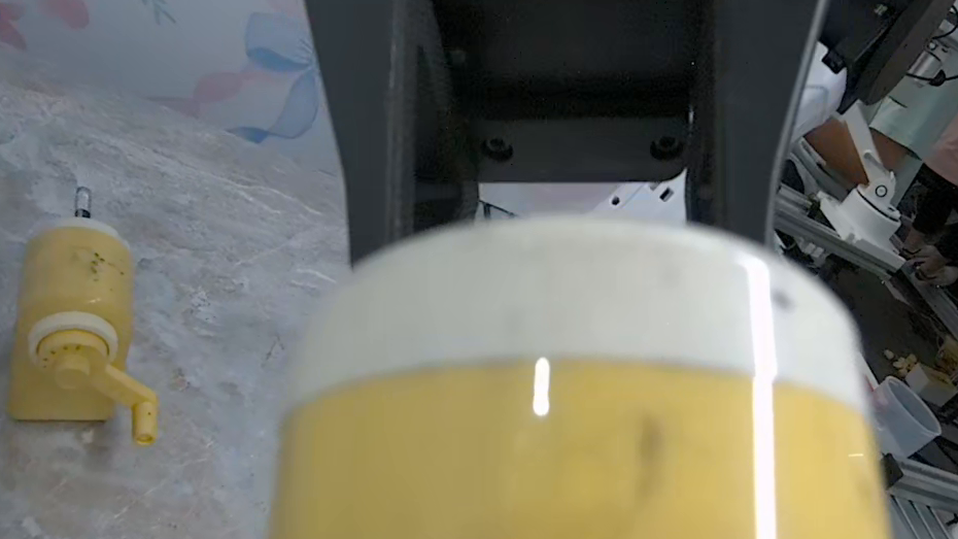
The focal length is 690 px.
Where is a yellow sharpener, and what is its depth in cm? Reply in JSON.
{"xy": [72, 325], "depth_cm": 31.6}
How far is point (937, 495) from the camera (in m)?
0.76
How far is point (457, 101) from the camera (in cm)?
14.6
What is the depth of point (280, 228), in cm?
55.1
